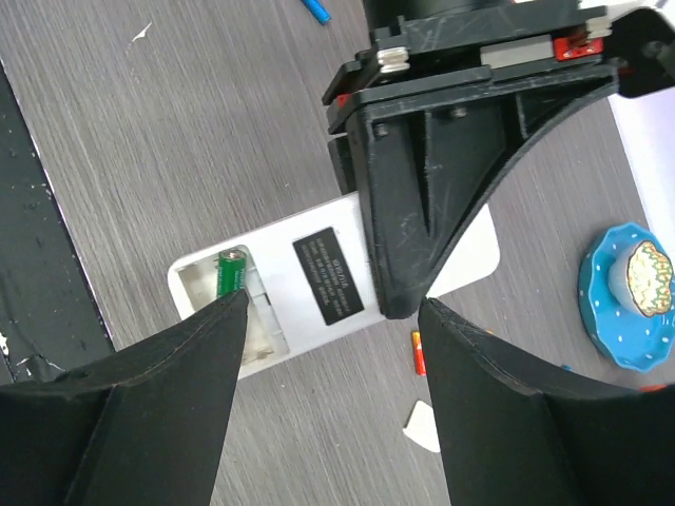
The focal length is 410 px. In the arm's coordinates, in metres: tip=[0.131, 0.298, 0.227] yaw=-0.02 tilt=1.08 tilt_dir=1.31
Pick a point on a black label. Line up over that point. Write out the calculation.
Black label: pixel (320, 253)
Going straight down, the gripper lands at: (314, 303)
Gap right in the picture ~ 0.001 m
Gap up in the picture ~ 0.020 m
Picture right, in the arm's axes = (cos(yaw), sin(yaw)) = (cos(-0.02), sin(-0.02)) = (1.000, -0.020)
Picture up, in the arm's axes = (-sin(yaw), cos(yaw)) = (0.020, 1.000)
Move = gap right * picture right + gap up * picture up = 0.001 * (1.000, -0.020) + 0.020 * (0.020, 1.000) = (0.001, 0.020) m
Goal = tip + move = (0.131, 0.298) + (0.001, 0.020) = (0.132, 0.318) m
Distance to move = sqrt(0.001**2 + 0.020**2) = 0.02002 m
Lined up before moving (within 0.02 m)? 0.02002 >= 0.02, so no
